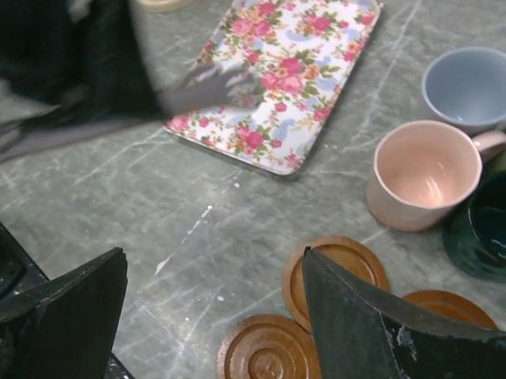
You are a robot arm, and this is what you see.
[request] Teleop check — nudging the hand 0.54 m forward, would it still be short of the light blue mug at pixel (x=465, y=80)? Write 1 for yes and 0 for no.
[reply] 0
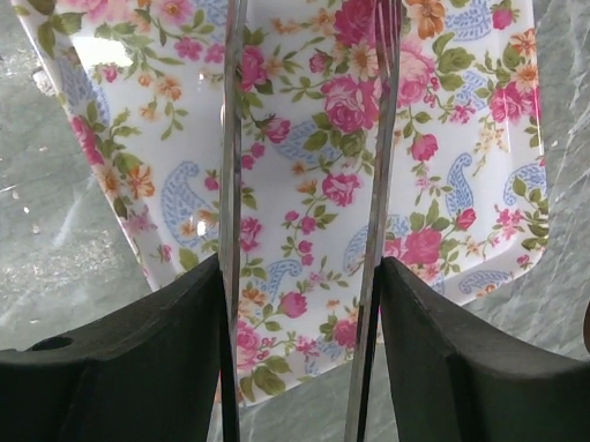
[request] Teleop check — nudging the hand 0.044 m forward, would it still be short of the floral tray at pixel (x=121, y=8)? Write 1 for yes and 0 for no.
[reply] 1
